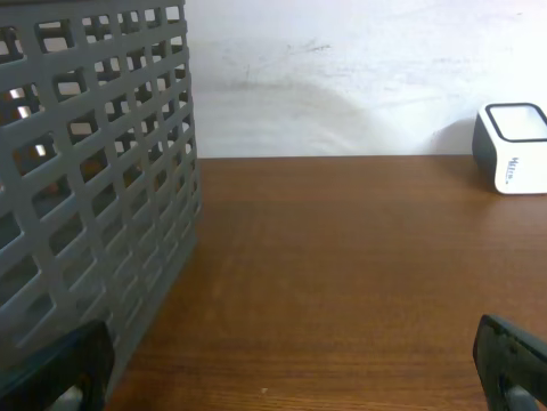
What's the difference between how far the surface at (362,300) is and how far the surface at (272,372) is from the camera (mm)? No need to be exact. -> 53 millimetres
Given the surface at (141,393) and the surface at (386,161), return the one closer to the camera. -> the surface at (141,393)
Estimate the camera's range to the surface at (358,235). (Unit: mm) No need to be exact. -> 422 millimetres
Relative to the camera, is the surface at (196,216) nearer than the surface at (520,53)? (yes/no) -> yes
Any idea how far the surface at (520,53) is from the surface at (386,161) (mm)? No need to be exact. -> 239 millimetres
How long would a straight line from the surface at (358,235) to the surface at (196,216) be (mm)? No need to be exact. -> 183 millimetres
